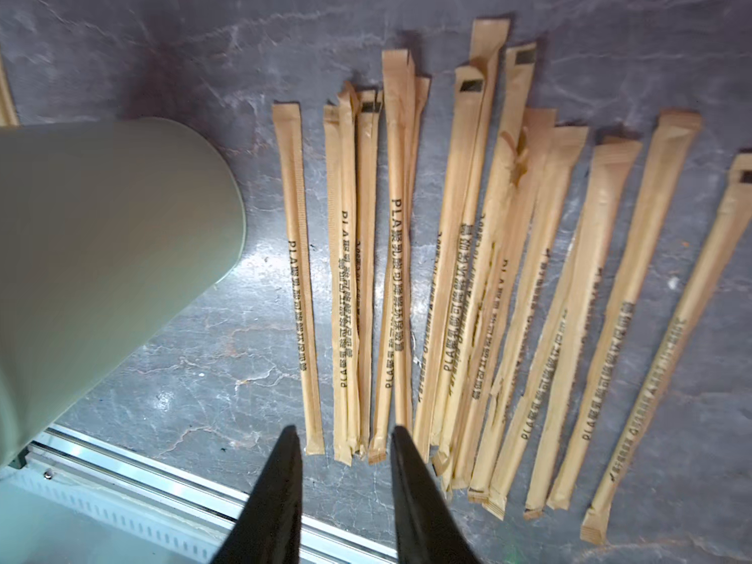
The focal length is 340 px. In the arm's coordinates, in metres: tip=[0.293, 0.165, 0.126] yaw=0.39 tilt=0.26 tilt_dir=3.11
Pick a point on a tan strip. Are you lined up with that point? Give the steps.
Tan strip: at (285, 110)
Going straight down, the gripper lands at: (395, 281)
Gap right in the image ≈ -0.065 m
Gap up in the image ≈ 0.085 m
Image right, in the arm's axes = (cos(yaw), sin(yaw)) = (cos(0.39), sin(0.39)) = (0.925, 0.380)
Image up, in the arm's axes = (-sin(yaw), cos(yaw)) = (-0.380, 0.925)
Move = gap right × image right + gap up × image up = -0.065 × (0.925, 0.380) + 0.085 × (-0.380, 0.925) = (-0.092, 0.054) m
New position = tip + move = (0.293, 0.165) + (-0.092, 0.054) = (0.201, 0.219) m
Length of the move = √((-0.092)² + 0.054²) = 0.107 m
Lined up (within 0.02 m)? 0.107 ≥ 0.02, so no
